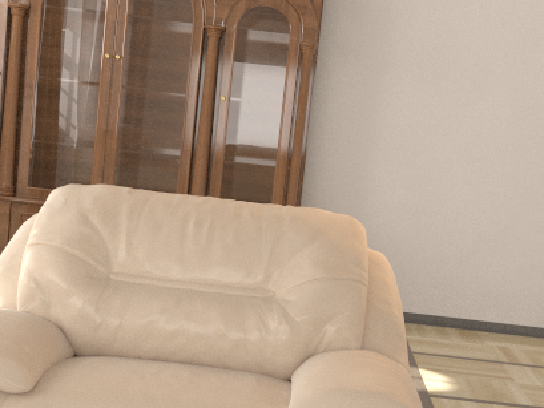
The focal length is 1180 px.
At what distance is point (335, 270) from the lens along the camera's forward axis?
10.8 ft

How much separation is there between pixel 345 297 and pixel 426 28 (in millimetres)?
4133

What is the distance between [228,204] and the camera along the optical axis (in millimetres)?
3467

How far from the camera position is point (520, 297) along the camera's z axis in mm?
7193

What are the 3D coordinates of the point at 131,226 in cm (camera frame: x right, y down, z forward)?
(-40, 7, 335)

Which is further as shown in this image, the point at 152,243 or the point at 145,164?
the point at 145,164

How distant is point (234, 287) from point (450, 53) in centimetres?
415

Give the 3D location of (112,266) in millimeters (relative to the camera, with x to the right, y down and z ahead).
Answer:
(-449, 177, 3320)

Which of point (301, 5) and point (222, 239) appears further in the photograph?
point (301, 5)

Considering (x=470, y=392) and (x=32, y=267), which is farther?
(x=470, y=392)

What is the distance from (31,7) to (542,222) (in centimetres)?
324

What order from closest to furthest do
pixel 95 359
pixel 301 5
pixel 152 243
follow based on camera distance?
pixel 95 359
pixel 152 243
pixel 301 5

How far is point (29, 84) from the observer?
6.66 m

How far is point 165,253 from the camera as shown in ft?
10.9

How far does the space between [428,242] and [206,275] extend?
4.06 m

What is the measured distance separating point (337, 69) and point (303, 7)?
674mm

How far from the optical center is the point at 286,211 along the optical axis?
3445 millimetres

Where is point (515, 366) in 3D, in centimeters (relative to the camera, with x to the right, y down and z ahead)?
(128, 86, 616)

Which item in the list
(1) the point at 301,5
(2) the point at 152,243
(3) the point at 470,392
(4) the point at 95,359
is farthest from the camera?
(1) the point at 301,5

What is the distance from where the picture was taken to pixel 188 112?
6.63 meters

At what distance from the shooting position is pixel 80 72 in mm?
6646

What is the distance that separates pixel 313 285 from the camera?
325cm

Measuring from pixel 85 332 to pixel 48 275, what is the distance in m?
0.19
